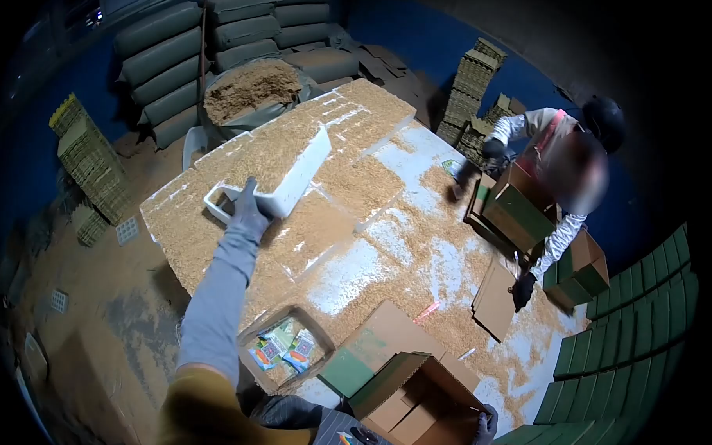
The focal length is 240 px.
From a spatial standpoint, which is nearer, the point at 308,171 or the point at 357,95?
the point at 308,171

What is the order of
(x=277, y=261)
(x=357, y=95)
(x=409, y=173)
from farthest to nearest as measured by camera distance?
(x=357, y=95) > (x=409, y=173) > (x=277, y=261)

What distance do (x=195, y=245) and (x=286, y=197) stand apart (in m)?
0.330

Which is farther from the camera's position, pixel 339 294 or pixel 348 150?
pixel 348 150

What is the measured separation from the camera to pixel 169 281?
111.3cm

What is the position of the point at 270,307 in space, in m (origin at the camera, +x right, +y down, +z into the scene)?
(-0.205, 0.207, 0.531)

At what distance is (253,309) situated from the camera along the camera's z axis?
51.5 centimetres

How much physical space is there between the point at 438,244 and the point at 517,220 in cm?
32.0

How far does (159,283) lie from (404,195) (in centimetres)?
150.4

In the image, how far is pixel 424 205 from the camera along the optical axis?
34.49 inches

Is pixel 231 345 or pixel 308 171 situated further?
pixel 308 171

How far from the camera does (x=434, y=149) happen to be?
1.063 metres

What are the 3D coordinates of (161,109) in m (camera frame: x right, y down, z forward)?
(-1.615, -0.945, 1.340)

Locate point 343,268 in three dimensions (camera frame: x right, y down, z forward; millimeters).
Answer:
(-35, 133, 697)

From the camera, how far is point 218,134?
60.17 inches

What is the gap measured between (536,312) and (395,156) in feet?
2.993

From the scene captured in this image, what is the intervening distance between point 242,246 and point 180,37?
1890 mm

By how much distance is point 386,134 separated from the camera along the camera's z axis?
0.953 meters

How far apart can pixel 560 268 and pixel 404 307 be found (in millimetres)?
741

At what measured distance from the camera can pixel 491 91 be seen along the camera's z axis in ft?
5.784

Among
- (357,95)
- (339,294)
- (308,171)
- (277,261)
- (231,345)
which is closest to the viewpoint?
(231,345)

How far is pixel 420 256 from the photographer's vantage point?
2.523ft

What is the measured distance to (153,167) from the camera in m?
1.531
